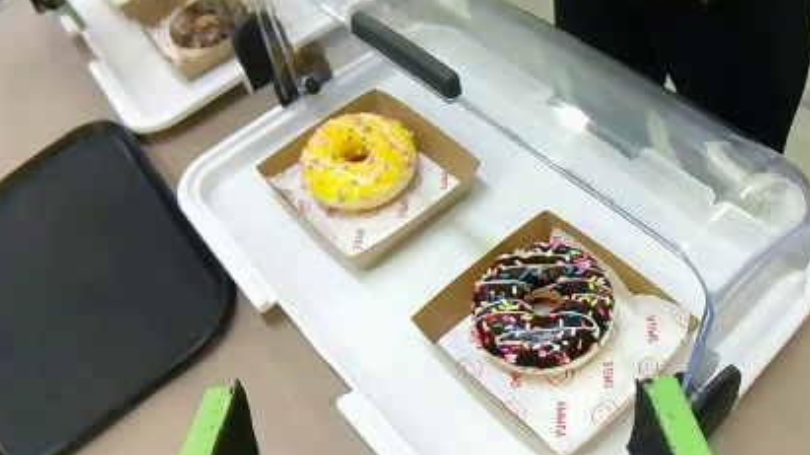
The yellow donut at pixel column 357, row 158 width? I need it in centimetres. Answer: 9.0 cm
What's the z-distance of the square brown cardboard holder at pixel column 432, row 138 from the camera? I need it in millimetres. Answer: 590 mm
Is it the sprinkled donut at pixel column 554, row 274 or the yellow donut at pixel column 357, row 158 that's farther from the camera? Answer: the yellow donut
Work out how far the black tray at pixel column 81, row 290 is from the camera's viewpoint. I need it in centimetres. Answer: 54.9 cm
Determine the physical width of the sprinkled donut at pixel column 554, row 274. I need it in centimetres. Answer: 9.2 cm
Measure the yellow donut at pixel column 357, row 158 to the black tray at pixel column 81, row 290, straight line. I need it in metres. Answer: 0.274 m
